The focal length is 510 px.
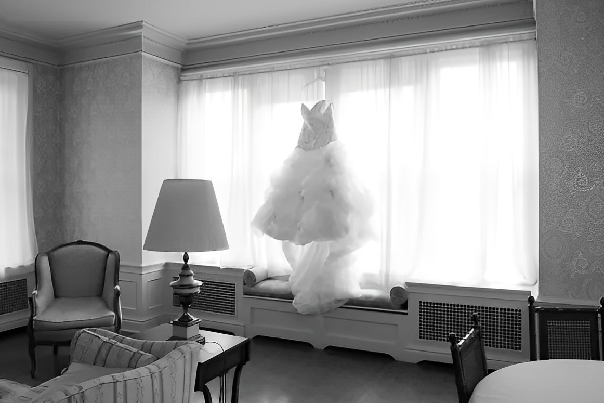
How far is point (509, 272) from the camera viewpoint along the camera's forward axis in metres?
3.98

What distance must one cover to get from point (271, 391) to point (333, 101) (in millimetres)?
2507

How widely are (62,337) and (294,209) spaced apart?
1.96 metres

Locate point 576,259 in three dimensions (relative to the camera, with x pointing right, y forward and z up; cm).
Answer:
(162, 307, -34)

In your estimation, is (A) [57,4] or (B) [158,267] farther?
(B) [158,267]

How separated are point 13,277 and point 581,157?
4770mm

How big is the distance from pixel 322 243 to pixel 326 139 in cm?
87

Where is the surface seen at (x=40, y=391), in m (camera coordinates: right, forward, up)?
(-0.98, 1.91, -0.71)

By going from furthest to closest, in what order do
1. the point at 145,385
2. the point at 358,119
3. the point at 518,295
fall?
1. the point at 358,119
2. the point at 518,295
3. the point at 145,385

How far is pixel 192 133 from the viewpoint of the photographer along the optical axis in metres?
5.17

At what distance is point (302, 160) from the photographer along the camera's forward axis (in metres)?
4.30

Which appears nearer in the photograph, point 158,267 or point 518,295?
point 518,295

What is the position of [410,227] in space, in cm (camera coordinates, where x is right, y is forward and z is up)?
(90, 428, -21)

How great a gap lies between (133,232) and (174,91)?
4.87 feet

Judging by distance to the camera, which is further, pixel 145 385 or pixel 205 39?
pixel 205 39

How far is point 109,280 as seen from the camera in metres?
4.09

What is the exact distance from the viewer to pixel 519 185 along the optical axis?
155 inches

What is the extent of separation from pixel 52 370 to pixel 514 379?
321 cm

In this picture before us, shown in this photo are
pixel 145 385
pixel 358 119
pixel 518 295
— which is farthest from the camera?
pixel 358 119

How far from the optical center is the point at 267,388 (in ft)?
11.3

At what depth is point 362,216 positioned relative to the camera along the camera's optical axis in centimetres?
416

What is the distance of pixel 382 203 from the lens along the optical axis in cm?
438

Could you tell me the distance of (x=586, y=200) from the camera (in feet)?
9.98
